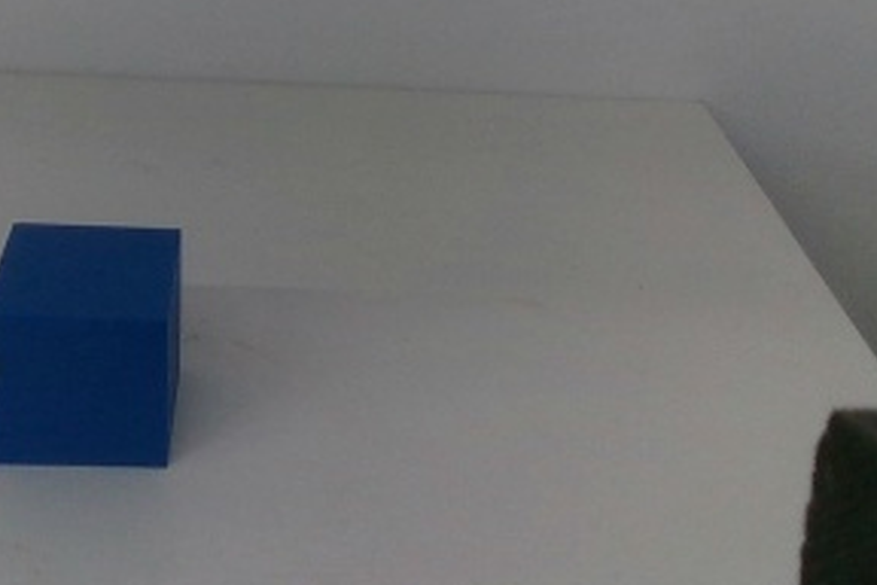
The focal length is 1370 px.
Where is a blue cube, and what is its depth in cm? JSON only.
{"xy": [83, 303], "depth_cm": 37.6}
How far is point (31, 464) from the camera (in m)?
0.391
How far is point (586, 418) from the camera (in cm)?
42.4
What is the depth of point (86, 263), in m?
0.396
